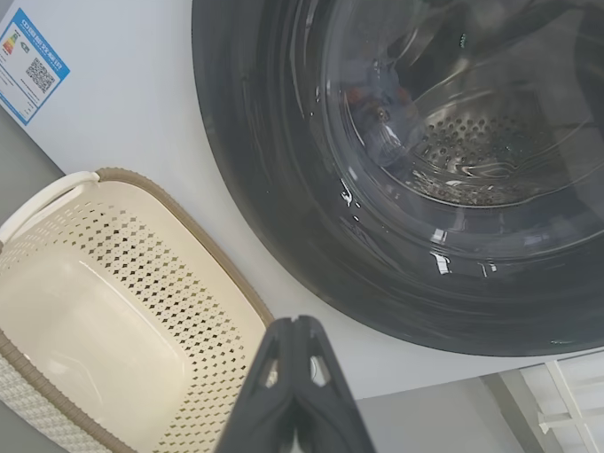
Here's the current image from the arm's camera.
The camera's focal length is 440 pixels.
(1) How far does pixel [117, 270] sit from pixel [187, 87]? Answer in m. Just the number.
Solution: 0.23
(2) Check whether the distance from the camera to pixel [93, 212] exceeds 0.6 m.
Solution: Nope
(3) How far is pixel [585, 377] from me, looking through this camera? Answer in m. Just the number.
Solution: 1.27
